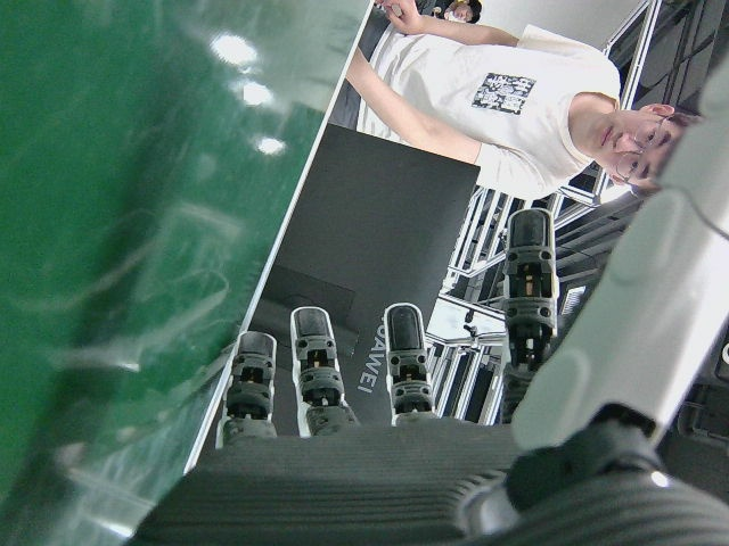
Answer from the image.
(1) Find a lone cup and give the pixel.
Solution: Lone cup not found
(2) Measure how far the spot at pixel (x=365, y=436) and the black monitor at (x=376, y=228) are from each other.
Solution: 23.7 in
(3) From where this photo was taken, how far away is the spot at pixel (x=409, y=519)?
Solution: 2.7 in
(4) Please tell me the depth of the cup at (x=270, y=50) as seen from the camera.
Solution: Not in this picture
